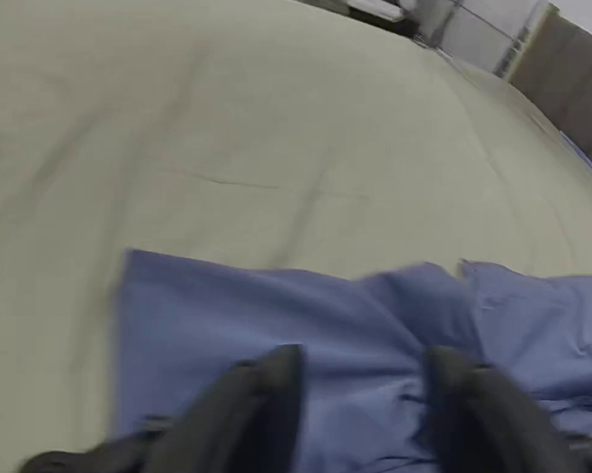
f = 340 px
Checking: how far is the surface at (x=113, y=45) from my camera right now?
Relative to the camera, the surface at (x=113, y=45) sits at a depth of 14.2 in.
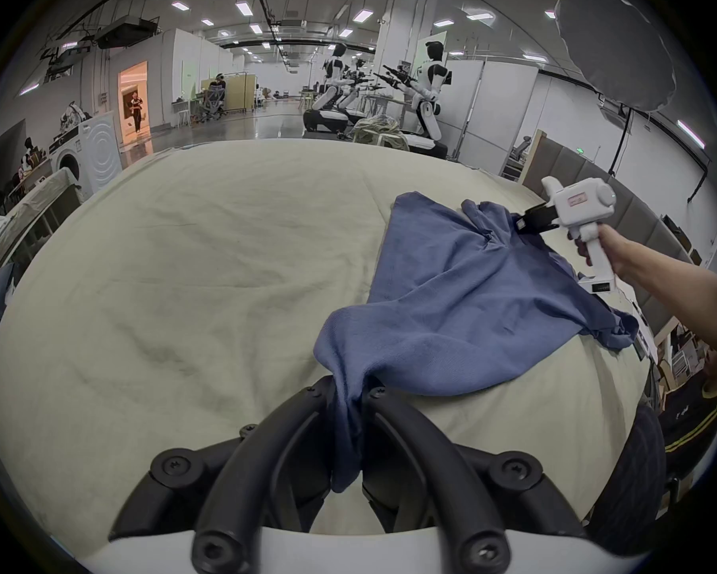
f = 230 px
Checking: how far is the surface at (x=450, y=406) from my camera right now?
Relative to the camera, the surface at (x=450, y=406) sits at a depth of 6.1 in.
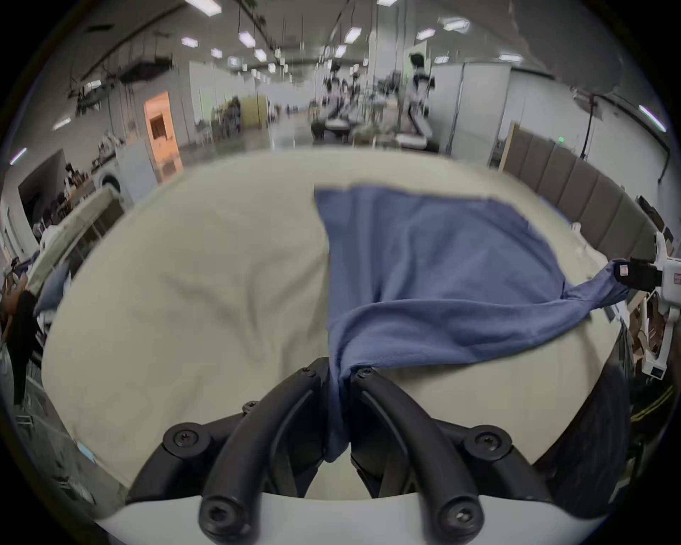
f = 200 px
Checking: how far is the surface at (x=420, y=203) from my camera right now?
Relative to the camera, the surface at (x=420, y=203) sits at a depth of 14.8 in.
